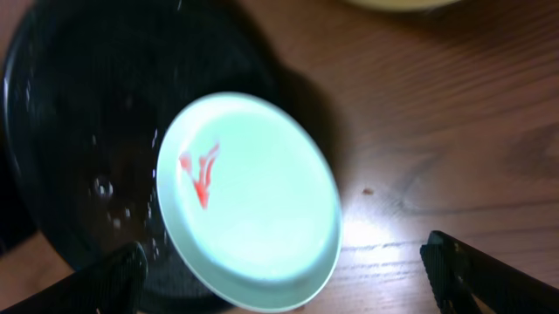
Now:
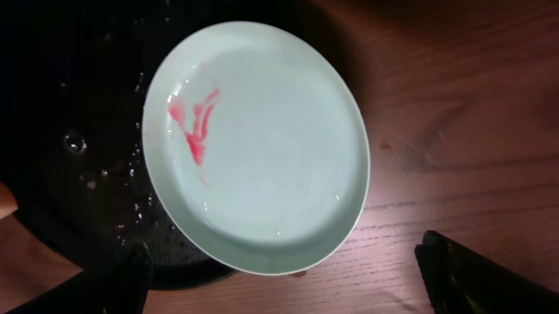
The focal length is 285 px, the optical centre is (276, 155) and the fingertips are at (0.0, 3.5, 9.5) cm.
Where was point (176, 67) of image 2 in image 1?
[185, 126]
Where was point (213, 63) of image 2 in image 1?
[215, 123]
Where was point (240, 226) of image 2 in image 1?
[241, 263]
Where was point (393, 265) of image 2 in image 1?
[385, 303]
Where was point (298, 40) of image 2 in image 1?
[277, 110]
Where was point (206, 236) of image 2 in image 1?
[211, 271]
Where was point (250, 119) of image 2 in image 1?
[246, 171]
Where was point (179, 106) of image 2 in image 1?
[187, 158]
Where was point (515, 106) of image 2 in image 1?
[486, 157]
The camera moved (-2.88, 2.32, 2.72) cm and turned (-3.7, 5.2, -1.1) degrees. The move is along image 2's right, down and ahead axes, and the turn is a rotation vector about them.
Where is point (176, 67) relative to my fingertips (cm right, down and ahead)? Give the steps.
Match in image 1: (185, 126)
Lens distortion: small
With the camera's turn undone = (185, 126) rotated by (3.7, -5.2, 1.1) degrees = (155, 104)
Parallax in y = 104 - 67 = 37 px
Pixels from centre = 104 - 155 = -51 px
Depth = (focal length × move down - pixels from centre × move ahead) / parallax = (285 × 2.32 - (-51) × 2.72) / 37 = (661.2 - (-138.72)) / 37 = 799.92 / 37 = 21.6 cm
Right of the camera ≈ -7.7 cm
Down from the camera ≈ -6.8 cm
Offset = (right, down, depth) - fingertips = (-7.7, -6.8, 21.6) - (0.0, 3.5, 9.5) = (-7.7, -10.3, 12.1) cm
Between the fingers? no
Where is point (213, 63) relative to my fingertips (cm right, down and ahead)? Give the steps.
Match in image 1: (215, 123)
Lens distortion: small
With the camera's turn undone = (215, 123) rotated by (3.7, -5.2, 1.1) degrees = (187, 102)
Parallax in y = 102 - 63 = 39 px
Pixels from centre = 102 - 155 = -53 px
Depth = (focal length × move down - pixels from centre × move ahead) / parallax = (285 × 2.32 - (-53) × 2.72) / 39 = (661.2 - (-144.16)) / 39 = 805.36 / 39 = 20.7 cm
Right of the camera ≈ -4.6 cm
Down from the camera ≈ -6.8 cm
Offset = (right, down, depth) - fingertips = (-4.6, -6.8, 20.7) - (0.0, 3.5, 9.5) = (-4.6, -10.3, 11.2) cm
Between the fingers? no
